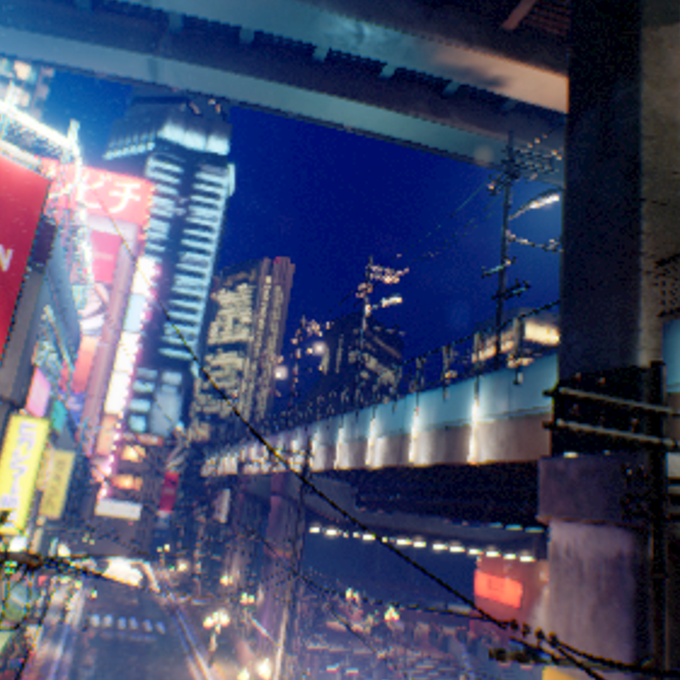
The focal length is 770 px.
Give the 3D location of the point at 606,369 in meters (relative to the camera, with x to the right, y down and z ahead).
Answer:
(5.47, 0.48, 16.26)

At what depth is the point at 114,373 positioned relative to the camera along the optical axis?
6672 cm

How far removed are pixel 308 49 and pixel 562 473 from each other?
20.2m

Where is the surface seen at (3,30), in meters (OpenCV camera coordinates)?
(-12.99, -12.03, 28.30)

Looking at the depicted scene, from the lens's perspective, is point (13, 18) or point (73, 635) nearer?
point (13, 18)

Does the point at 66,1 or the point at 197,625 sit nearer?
the point at 66,1

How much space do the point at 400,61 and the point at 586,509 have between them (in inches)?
694

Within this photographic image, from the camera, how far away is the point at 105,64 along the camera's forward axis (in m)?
29.9

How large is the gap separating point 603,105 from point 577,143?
123 centimetres

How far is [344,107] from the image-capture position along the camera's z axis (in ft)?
102

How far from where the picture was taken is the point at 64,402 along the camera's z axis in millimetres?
29633

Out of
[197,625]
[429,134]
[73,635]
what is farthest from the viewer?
[197,625]

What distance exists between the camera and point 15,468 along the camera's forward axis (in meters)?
17.6

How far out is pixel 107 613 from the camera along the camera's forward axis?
4939 centimetres

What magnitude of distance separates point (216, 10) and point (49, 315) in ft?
39.5

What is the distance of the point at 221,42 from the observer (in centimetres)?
2954

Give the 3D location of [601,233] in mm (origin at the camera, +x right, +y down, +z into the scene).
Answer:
(5802, -2461, 17111)

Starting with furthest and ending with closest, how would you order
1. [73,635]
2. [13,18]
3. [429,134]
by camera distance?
1. [73,635]
2. [429,134]
3. [13,18]

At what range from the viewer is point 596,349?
54.8ft

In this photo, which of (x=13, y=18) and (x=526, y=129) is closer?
(x=13, y=18)

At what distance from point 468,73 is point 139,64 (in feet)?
42.6

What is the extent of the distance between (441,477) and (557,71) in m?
16.0

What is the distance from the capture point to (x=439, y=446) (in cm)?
2604
